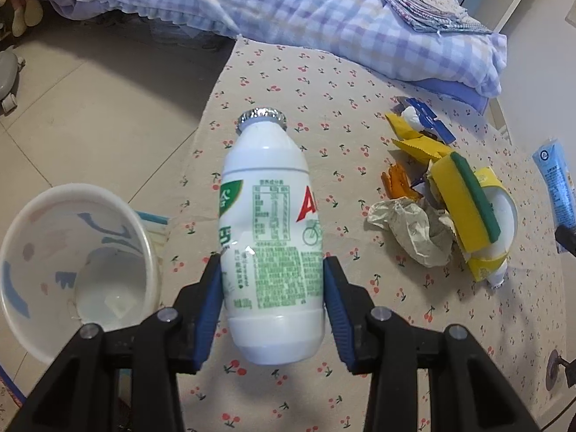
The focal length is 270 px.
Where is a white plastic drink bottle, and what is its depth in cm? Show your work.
Position in the image: (269, 227)
Edges: (218, 239), (322, 233)
Span in pixels = √((322 − 218)² + (239 − 233)²) = 104 px
Real span ≈ 4.4 cm
Distance = focal length × real span / span in pixels = 270 × 4.4 / 104 = 11.4 cm
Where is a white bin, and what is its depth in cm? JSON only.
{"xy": [78, 262], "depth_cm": 31.9}
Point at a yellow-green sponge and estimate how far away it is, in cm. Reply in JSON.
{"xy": [470, 197], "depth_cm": 17.9}
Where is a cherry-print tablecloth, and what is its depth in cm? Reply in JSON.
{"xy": [328, 105], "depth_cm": 33.1}
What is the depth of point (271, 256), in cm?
10.3
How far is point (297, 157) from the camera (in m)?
0.118
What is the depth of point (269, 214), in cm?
10.7
